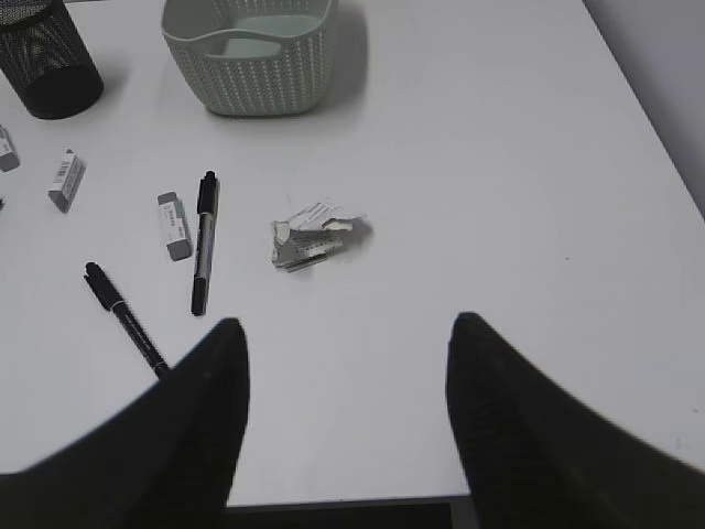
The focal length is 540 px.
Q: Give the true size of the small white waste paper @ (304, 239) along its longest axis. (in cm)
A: 7.2 centimetres
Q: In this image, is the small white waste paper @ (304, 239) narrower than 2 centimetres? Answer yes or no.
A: No
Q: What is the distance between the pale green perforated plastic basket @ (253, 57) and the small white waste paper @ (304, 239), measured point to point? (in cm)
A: 16.4 centimetres
